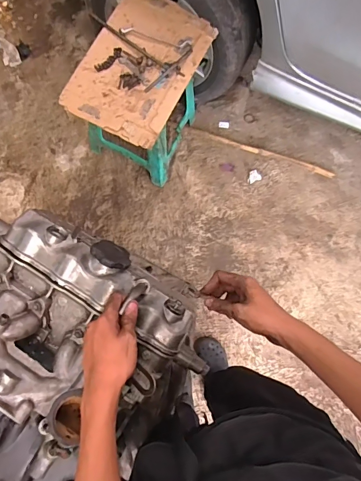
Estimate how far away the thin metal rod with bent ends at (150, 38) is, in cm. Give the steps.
Edge pixels: (118, 31), (192, 44)
True size across the view ≈ 20.7 cm
Apparent size = √((192 − 118)² + (44 − 31)²) = 75 px
Focal length ≈ 370 px
Depth = focal length × true size / apparent size = 370 × 20.7 / 75 = 102.1 cm
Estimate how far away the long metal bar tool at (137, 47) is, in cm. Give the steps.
Edge pixels: (89, 15), (173, 69)
True size across the view ≈ 27.4 cm
Apparent size = √((173 − 89)² + (69 − 15)²) = 100 px
Depth = focal length × true size / apparent size = 370 × 27.4 / 100 = 101.4 cm
